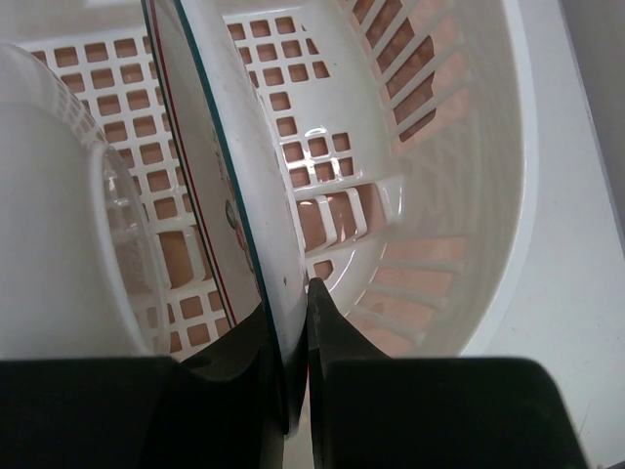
Seen from the camera, the surface at (462,362) lies at a depth of 3.3 centimetres.
The segment joining the surface at (176,182) and the surface at (183,308) has a length of 9.7 centimetres.
The photo places the surface at (592,316) at a depth of 37.3 centimetres.
From the lens, the surface at (573,74) is about 39.3 centimetres away.
From the viewpoint of this photo, the surface at (608,82) is 40.2 centimetres away.
